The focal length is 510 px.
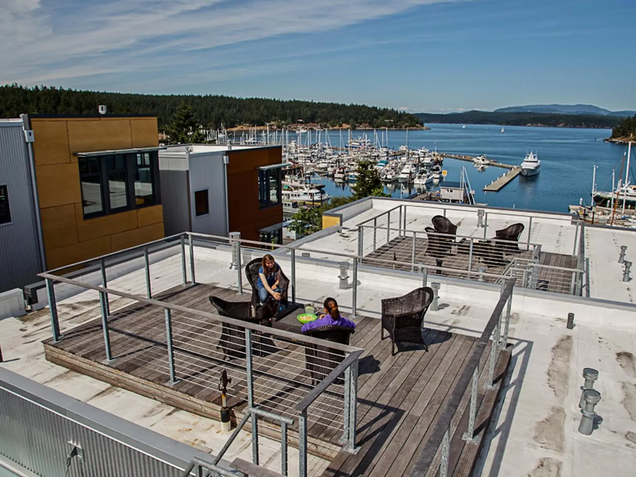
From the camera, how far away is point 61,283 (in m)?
10.5

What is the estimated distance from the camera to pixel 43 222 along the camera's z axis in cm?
1438

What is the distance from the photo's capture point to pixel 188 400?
5969 mm

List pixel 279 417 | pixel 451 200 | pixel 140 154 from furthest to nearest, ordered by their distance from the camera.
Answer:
1. pixel 451 200
2. pixel 140 154
3. pixel 279 417

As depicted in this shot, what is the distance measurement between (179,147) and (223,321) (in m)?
20.6

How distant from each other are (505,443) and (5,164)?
13.7 metres

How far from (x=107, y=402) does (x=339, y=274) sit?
5.66 m

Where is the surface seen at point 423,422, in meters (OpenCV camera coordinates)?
(1.09, 1.90, 5.29)

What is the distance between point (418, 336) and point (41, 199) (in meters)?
12.0

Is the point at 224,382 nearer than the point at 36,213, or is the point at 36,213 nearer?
the point at 224,382

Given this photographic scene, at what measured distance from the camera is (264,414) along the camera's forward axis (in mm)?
4102

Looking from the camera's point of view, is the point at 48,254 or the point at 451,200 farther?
the point at 451,200

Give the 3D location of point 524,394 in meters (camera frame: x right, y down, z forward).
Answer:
(2.59, 1.96, 6.42)

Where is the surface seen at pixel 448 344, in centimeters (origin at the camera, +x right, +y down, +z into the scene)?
(185, 149, 721)

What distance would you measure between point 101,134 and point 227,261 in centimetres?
706

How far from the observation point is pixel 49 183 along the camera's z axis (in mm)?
14398

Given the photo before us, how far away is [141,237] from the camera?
17531 millimetres

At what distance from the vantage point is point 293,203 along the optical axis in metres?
74.9

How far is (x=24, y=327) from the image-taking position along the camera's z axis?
28.1 ft

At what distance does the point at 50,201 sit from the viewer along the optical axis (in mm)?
14492

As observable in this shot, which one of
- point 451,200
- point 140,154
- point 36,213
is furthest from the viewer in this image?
point 451,200

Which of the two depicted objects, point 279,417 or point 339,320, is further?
point 339,320

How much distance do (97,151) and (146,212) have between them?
286cm
